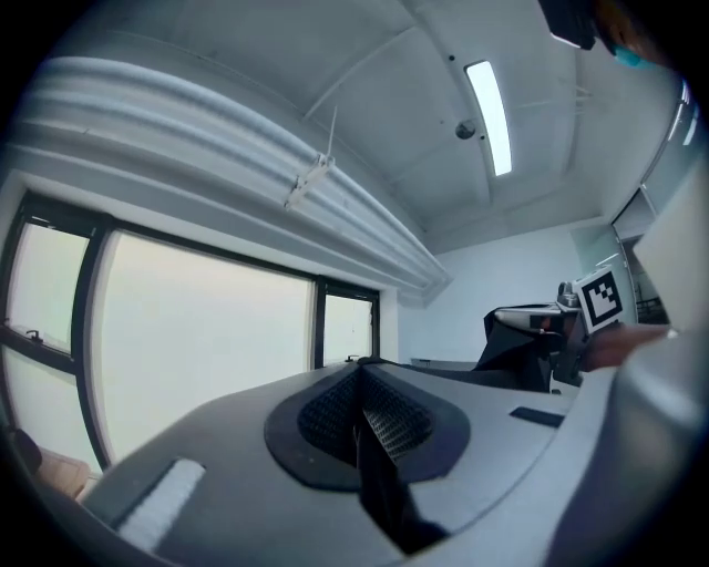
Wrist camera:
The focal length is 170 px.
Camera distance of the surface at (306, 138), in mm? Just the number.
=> 1127
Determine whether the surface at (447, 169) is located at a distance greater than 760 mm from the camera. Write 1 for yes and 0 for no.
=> 1
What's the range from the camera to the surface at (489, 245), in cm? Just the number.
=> 211.6
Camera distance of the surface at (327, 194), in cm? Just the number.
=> 84.1
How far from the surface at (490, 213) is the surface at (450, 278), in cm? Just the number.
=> 130.6
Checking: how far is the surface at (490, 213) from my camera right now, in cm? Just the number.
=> 215.8
